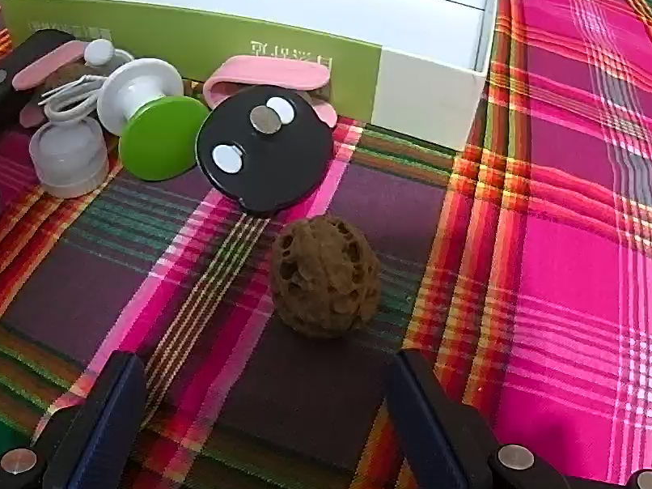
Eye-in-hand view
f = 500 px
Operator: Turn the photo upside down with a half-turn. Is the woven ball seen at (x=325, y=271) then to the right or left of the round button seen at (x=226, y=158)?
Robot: Left
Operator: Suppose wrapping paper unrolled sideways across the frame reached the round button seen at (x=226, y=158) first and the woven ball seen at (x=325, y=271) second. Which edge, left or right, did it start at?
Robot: Left
